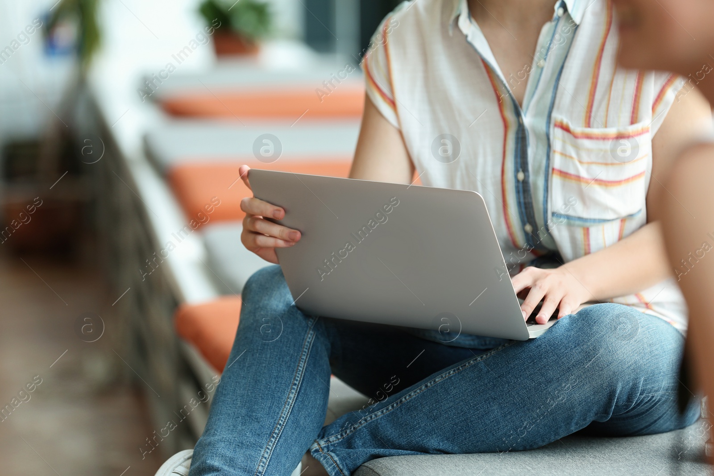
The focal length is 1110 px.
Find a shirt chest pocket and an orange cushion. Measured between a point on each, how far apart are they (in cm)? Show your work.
Shirt chest pocket: at (599, 172), depth ≈ 130.7 cm
Orange cushion: at (271, 103), depth ≈ 287.0 cm
Offset across the image ≈ 57.5 cm
Depth offset = 287.0 - 130.7 = 156.3 cm
Total distance = √(offset across the image² + depth offset²) = √(57.5² + 156.3²) = 166.5 cm
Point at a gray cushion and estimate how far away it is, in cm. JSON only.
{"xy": [244, 137], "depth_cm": 255.8}
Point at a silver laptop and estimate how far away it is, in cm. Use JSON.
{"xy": [394, 254], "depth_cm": 117.3}
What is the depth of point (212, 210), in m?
2.050
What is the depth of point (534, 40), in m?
1.373
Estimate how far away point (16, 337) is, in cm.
261.4
